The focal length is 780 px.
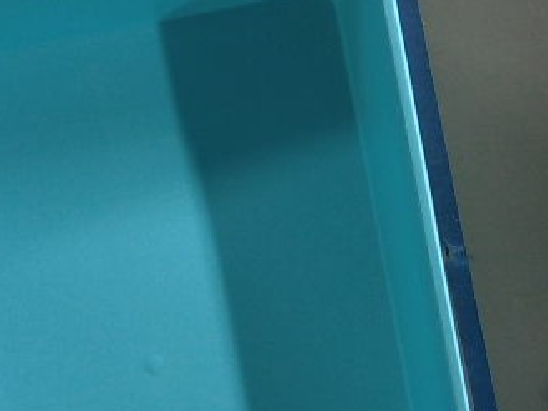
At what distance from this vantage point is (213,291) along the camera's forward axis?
0.34m

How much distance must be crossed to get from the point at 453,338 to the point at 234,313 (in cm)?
12.6

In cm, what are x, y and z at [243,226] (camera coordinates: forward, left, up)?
(34.1, 1.4, -0.9)

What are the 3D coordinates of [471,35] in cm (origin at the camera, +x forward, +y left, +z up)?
(33.3, -8.5, 7.3)

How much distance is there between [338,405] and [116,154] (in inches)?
5.83

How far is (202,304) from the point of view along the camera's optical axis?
1.128 feet

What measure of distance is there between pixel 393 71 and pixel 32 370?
0.21 meters

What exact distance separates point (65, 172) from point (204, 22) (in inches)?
3.53

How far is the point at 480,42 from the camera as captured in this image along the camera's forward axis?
0.33 meters

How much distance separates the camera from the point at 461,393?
0.795 feet

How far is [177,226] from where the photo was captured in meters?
0.34

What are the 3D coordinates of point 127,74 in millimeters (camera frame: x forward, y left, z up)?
(340, 64, 57)

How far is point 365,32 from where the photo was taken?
0.28m

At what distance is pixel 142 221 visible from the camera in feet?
1.12

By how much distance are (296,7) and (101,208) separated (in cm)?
12.2

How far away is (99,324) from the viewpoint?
346mm

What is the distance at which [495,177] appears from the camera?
336 mm

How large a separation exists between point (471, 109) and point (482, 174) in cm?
2.9
